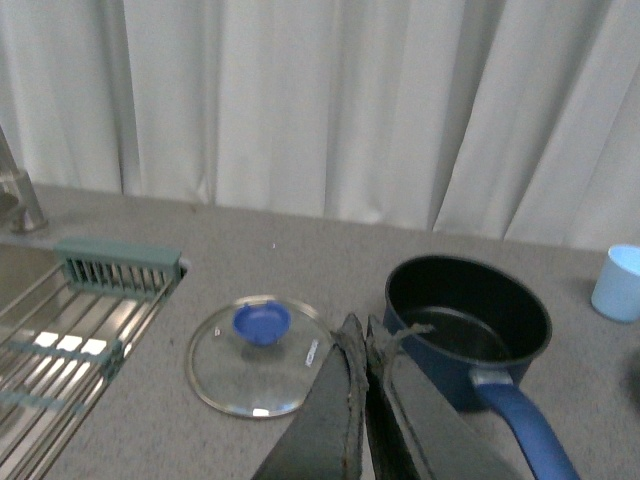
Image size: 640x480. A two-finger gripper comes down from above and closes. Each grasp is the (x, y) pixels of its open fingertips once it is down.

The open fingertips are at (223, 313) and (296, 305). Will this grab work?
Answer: No

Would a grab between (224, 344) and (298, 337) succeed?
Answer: Yes

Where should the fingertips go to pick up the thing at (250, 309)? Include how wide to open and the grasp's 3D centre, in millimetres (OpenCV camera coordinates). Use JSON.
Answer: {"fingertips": [[223, 344], [299, 339]], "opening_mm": 82, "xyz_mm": [-63, 105, 438]}

